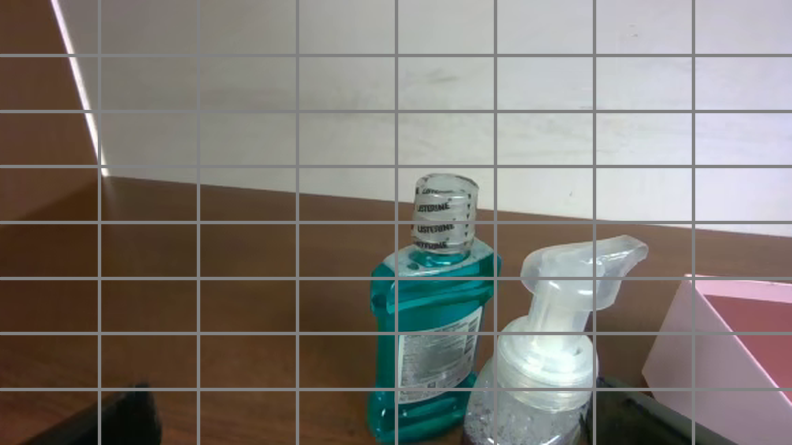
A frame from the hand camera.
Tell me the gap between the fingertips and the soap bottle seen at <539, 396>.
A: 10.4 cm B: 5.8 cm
A: 10.4 cm
